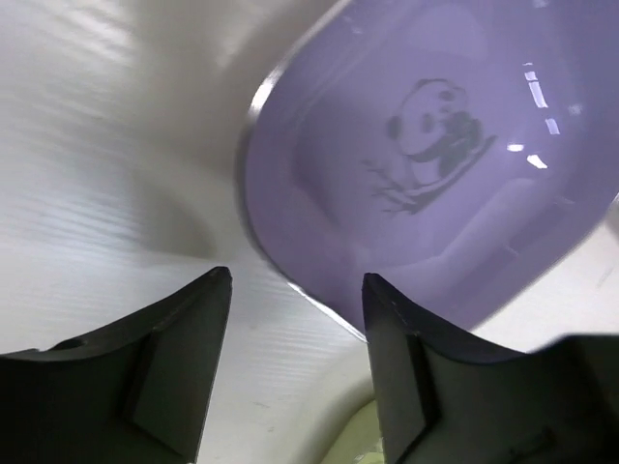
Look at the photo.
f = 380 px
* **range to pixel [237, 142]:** 13.6 centimeters
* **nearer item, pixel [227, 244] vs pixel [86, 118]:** pixel [86, 118]
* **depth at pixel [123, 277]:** 14.8 centimeters
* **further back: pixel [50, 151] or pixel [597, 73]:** pixel [597, 73]
